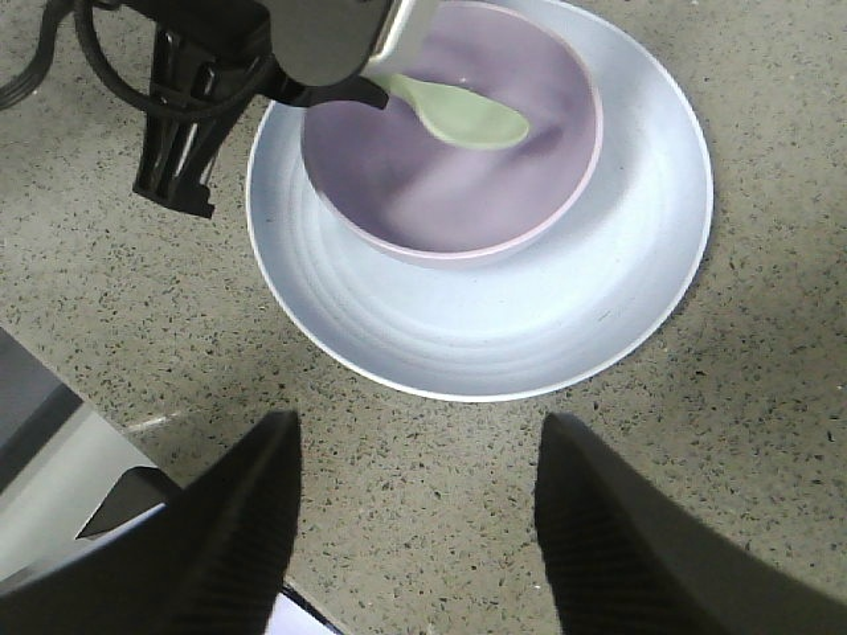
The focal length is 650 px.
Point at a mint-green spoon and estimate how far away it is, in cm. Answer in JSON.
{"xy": [457, 115], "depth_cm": 29.4}
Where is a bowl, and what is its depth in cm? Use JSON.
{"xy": [437, 204], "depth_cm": 33.6}
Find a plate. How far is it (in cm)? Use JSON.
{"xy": [519, 327], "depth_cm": 31.4}
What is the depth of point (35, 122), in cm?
38.0
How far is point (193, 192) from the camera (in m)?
0.23
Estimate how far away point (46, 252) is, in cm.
35.1
